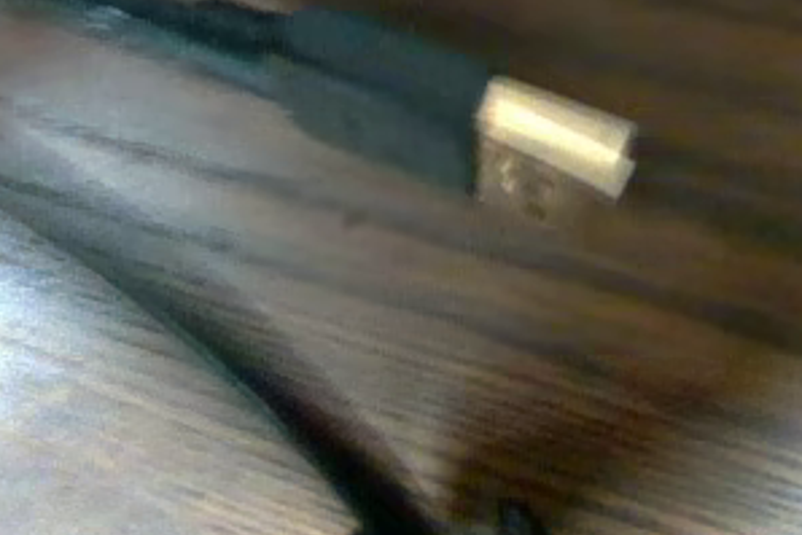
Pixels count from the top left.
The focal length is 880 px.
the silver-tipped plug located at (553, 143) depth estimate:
8 cm
